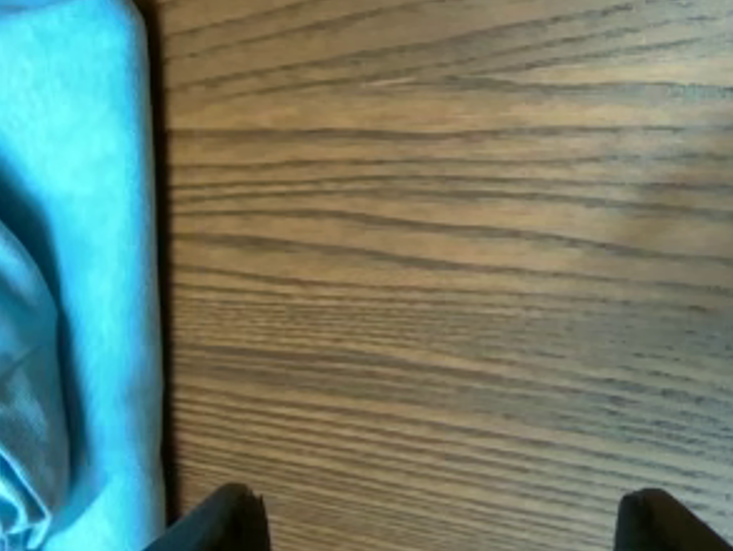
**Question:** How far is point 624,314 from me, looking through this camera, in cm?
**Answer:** Approximately 18.1 centimeters.

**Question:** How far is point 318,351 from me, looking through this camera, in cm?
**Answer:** Approximately 23.1 centimeters.

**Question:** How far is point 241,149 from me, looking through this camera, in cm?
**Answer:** Approximately 22.4 centimeters.

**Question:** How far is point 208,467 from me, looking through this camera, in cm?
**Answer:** Approximately 26.9 centimeters.

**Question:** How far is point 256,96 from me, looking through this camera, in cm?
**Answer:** Approximately 21.7 centimeters.

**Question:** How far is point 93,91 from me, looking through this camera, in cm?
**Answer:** Approximately 22.6 centimeters.

